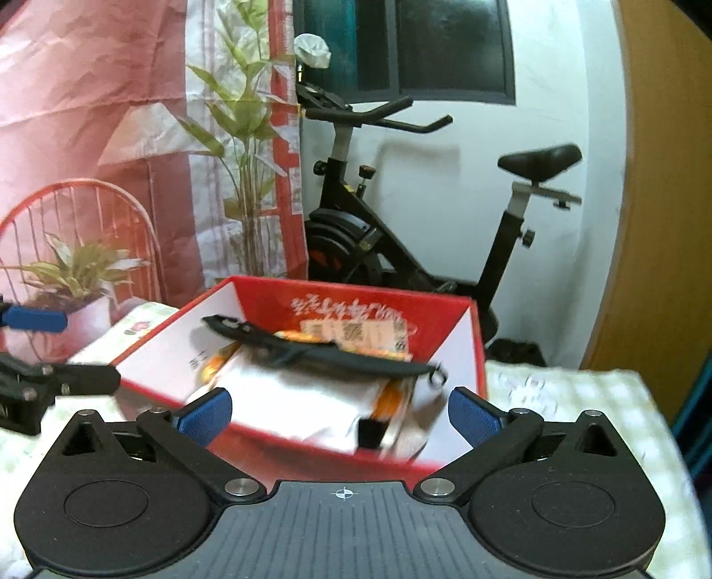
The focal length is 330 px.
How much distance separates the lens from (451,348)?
32.9 centimetres

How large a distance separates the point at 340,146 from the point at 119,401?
0.99 metres

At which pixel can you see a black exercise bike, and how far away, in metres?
(382, 239), 1.052 metres

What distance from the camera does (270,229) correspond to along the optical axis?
36.92 inches

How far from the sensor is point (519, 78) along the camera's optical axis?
2.669ft

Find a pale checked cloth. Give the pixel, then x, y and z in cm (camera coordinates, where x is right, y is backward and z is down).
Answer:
(569, 392), at (32.1, -37.6, 11.3)

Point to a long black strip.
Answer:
[321,350]

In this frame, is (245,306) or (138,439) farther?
(245,306)

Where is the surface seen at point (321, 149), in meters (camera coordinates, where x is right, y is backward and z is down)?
(-0.073, -1.145, -0.608)

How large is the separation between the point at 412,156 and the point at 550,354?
944 mm

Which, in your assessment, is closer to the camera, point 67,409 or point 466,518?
point 466,518

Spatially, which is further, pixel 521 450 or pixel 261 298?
pixel 261 298

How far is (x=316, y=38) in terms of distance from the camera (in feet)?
3.75

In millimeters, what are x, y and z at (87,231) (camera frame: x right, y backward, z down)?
(-494, -496, -156)

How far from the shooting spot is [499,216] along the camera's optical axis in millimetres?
1066

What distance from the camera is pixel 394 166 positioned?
3.947ft

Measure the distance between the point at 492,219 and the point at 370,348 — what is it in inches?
36.86

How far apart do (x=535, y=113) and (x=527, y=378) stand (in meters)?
0.97

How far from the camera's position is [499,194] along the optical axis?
103.4cm

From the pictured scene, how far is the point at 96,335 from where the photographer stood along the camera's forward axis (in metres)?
0.55
